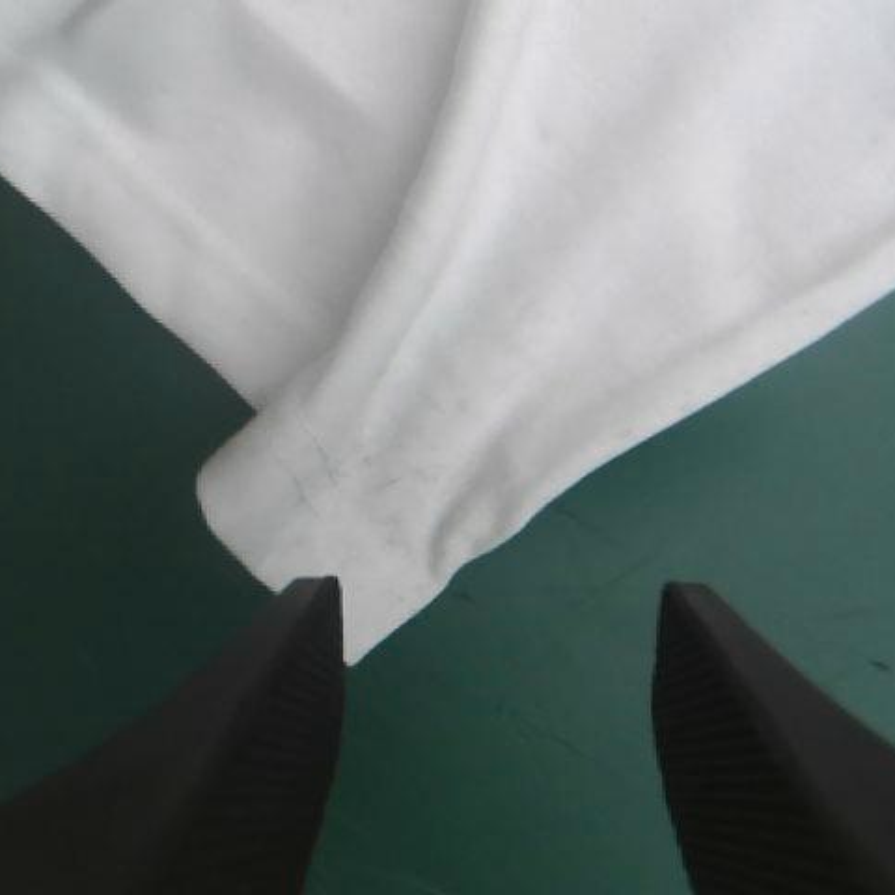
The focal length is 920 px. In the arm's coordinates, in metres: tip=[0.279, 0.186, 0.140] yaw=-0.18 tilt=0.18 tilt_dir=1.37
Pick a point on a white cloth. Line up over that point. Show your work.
White cloth: pixel (476, 241)
Where the gripper would land: (494, 520)
Gap right in the picture ≈ -0.004 m
Gap up in the picture ≈ 0.052 m
Picture right, in the arm's axes = (cos(yaw), sin(yaw)) = (cos(-0.18), sin(-0.18)) = (0.984, -0.179)
Picture up, in the arm's axes = (-sin(yaw), cos(yaw)) = (0.179, 0.984)
Move = gap right × picture right + gap up × picture up = -0.004 × (0.984, -0.179) + 0.052 × (0.179, 0.984) = (0.005, 0.052) m
Goal = tip + move = (0.279, 0.186) + (0.005, 0.052) = (0.284, 0.238) m
Distance to move = √(0.005² + 0.052²) = 0.052 m
Lined up to begin with (within 0.02 m)? 0.052 ≥ 0.02, so no
